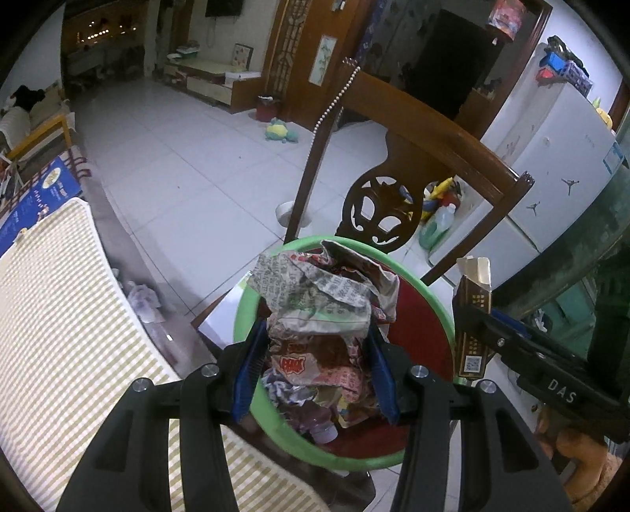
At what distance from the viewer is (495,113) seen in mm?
1012

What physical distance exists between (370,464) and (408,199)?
17.66 inches

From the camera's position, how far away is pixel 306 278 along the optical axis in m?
0.10

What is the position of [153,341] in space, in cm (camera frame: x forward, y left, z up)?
(19.7, 16.4, -7.7)

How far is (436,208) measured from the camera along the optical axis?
1.49 m

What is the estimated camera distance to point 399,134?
0.37 metres

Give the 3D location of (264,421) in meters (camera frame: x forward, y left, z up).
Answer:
(0.146, 0.037, -0.113)

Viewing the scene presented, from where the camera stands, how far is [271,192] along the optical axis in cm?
144.4

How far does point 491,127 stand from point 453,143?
1357 mm

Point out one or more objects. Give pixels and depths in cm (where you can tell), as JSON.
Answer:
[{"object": "yellow striped cloth", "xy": [59, 322]}, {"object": "green-rimmed red basin", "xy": [437, 310], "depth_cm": 26.9}, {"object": "stuffed toy", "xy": [280, 131], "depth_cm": 176.0}, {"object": "small clear plastic bottle", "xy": [321, 427]}, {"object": "white fridge", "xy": [558, 166]}]

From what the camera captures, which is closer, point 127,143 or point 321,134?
point 321,134

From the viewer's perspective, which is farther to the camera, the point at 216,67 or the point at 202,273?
the point at 216,67

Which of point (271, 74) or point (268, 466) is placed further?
point (271, 74)

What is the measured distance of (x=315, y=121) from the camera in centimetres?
191.8

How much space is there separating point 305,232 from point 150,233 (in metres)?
0.87

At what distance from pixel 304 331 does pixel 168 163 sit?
1.81 metres

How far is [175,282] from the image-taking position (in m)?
0.97

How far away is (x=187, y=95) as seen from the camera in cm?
206.7
